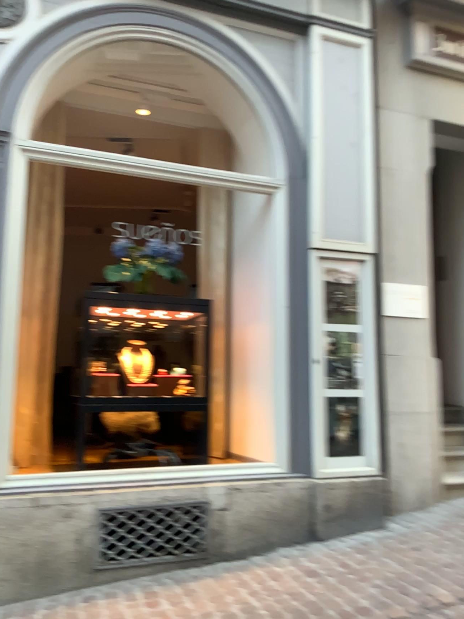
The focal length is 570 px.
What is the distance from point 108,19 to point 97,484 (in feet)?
9.78

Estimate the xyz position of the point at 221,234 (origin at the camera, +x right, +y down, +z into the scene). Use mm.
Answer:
(-89, -613, 4675)

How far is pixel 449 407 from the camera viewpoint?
176 inches

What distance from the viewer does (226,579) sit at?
3.24 meters

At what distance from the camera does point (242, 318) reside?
444 centimetres

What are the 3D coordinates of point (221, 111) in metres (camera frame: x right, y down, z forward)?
(-0.08, -1.53, 4.38)

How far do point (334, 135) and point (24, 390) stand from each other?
2923 millimetres

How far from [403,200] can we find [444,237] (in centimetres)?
67

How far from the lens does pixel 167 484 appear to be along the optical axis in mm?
3510

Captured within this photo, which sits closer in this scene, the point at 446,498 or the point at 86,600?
the point at 86,600

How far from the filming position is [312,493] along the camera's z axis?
380cm

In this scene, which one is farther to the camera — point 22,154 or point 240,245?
point 240,245

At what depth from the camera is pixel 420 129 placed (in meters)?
4.44

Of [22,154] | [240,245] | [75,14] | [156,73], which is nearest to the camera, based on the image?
[22,154]

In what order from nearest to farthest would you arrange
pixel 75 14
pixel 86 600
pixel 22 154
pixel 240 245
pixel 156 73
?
pixel 86 600 < pixel 22 154 < pixel 75 14 < pixel 156 73 < pixel 240 245

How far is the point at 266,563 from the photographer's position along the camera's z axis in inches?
134

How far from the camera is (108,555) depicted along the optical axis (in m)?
3.31

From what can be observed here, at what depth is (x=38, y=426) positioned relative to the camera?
161 inches

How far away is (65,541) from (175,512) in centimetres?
65

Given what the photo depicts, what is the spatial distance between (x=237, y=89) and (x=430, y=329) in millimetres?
2368

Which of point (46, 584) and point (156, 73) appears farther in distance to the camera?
point (156, 73)

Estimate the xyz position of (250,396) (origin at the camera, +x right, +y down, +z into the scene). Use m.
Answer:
(0.14, 0.65, 4.25)

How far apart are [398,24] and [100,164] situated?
8.39ft
